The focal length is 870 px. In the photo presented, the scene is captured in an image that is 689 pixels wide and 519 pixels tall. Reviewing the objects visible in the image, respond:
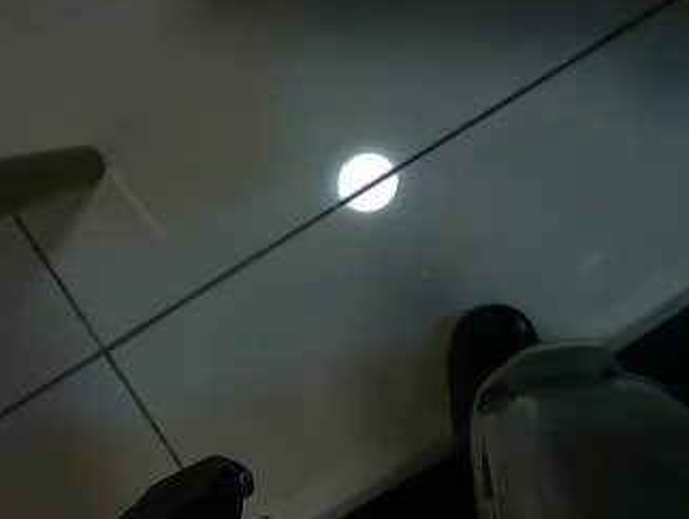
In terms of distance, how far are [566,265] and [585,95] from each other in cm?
12.8

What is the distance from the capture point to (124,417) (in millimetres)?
685

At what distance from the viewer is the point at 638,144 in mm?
650

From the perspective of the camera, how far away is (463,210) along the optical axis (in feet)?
2.169

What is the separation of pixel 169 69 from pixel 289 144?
10.3cm

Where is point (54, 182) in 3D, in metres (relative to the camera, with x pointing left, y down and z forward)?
(0.200, -0.052, 0.629)

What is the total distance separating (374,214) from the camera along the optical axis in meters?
0.667

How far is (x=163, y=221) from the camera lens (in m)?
0.678

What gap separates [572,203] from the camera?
0.654 metres

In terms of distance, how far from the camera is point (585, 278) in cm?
65.3

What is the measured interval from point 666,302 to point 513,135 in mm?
172

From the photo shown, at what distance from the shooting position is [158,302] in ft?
2.230

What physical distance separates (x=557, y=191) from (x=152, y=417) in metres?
0.356

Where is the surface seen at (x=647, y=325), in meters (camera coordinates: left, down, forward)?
(-0.232, 0.050, 0.651)

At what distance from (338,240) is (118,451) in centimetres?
23.9

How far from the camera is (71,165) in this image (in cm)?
65.1

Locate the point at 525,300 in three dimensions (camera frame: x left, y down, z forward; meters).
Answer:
(-0.138, 0.031, 0.656)

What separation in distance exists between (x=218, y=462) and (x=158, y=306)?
1.934 ft
